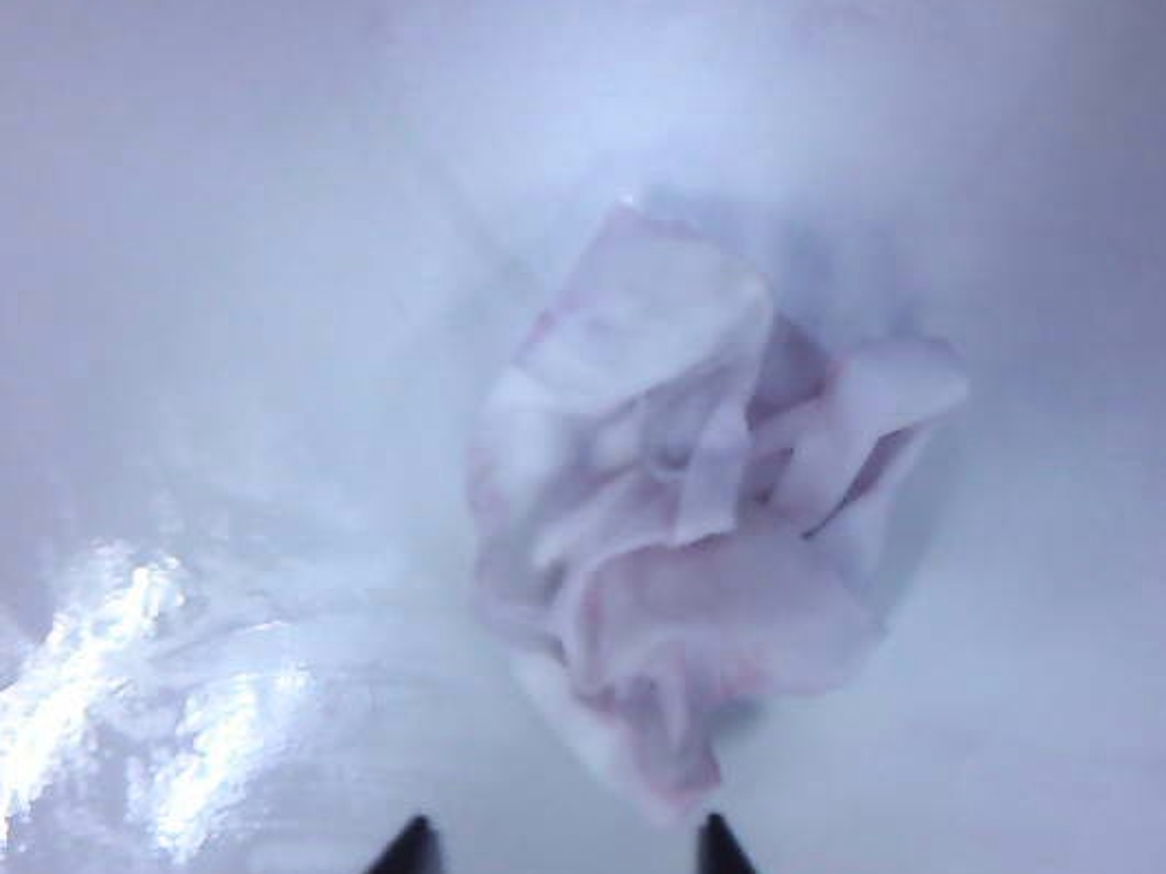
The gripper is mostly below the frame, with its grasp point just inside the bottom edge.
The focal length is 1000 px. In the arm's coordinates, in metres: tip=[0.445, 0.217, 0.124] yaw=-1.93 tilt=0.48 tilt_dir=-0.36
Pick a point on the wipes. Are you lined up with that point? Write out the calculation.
Wipes: pixel (684, 556)
Spot straight below the gripper: (621, 611)
Error right in the image ≈ 0.011 m
Error up in the image ≈ 0.010 m
Image right, in the arm's axes = (cos(yaw), sin(yaw)) = (cos(-1.93), sin(-1.93)) = (-0.352, -0.936)
Image up, in the arm's axes = (-sin(yaw), cos(yaw)) = (0.936, -0.352)
Move = error right * image right + error up * image up = 0.011 * (-0.352, -0.936) + 0.010 * (0.936, -0.352) = (0.005, -0.014) m
Target = tip + move = (0.445, 0.217) + (0.005, -0.014) = (0.450, 0.203) m
Length of the move = sqrt(0.005^2 + (-0.014)^2) = 0.015 m
Lined up (within 0.02 m)? 0.015 < 0.02, so yes
